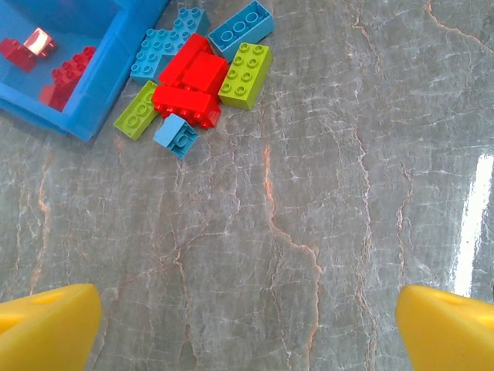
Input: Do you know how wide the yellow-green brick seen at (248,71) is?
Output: Roughly 4 centimetres
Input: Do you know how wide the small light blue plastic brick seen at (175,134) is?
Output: Roughly 3 centimetres
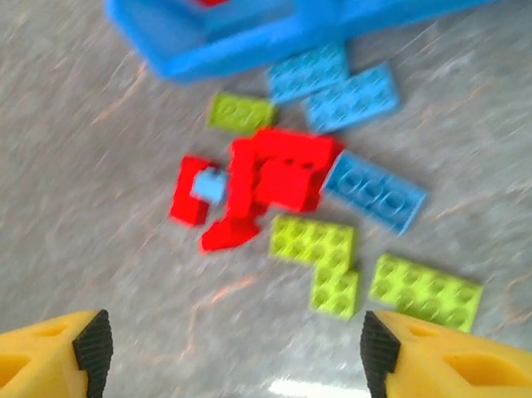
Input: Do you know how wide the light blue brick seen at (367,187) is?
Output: Roughly 3 centimetres
